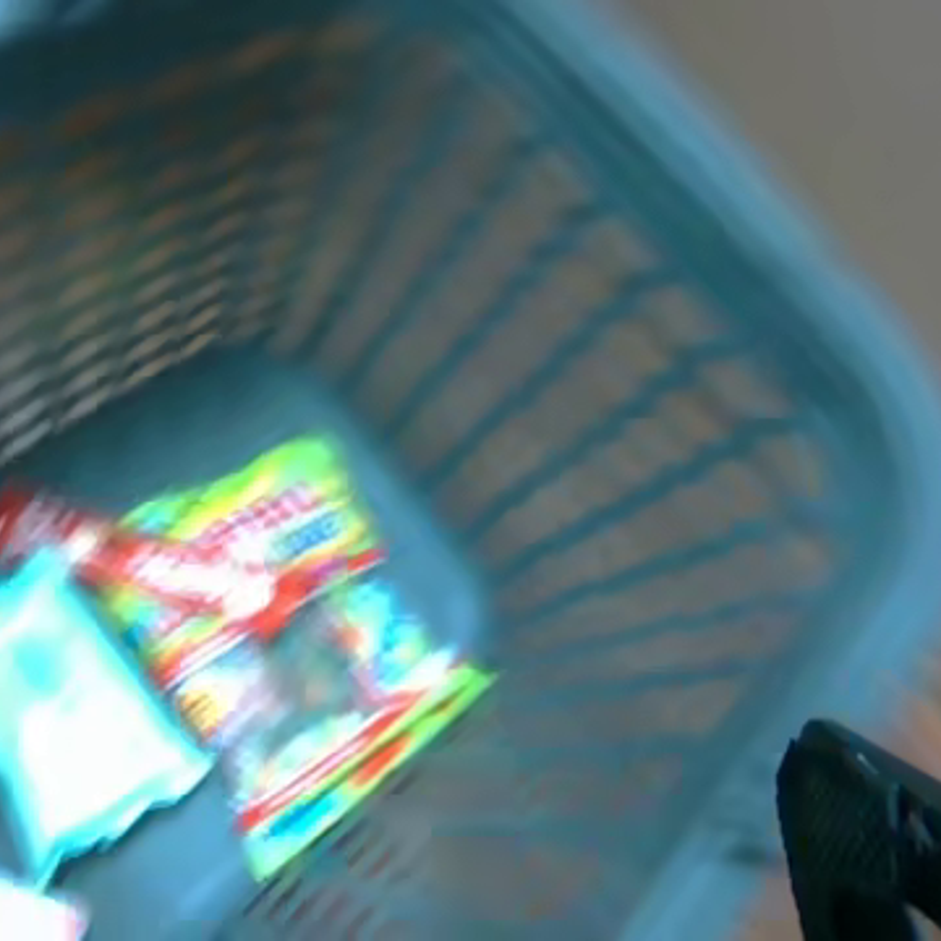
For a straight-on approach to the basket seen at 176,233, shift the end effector 0.075m to the left and 0.003m up.
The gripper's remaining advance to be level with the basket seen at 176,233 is 0.302m.
